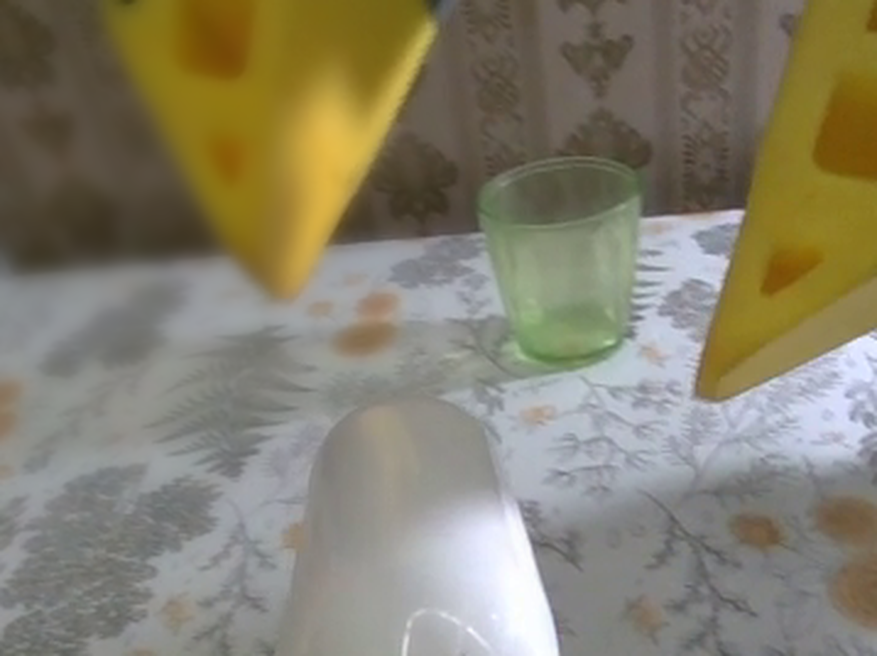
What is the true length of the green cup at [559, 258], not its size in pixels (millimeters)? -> 108 mm
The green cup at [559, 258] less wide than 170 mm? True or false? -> true
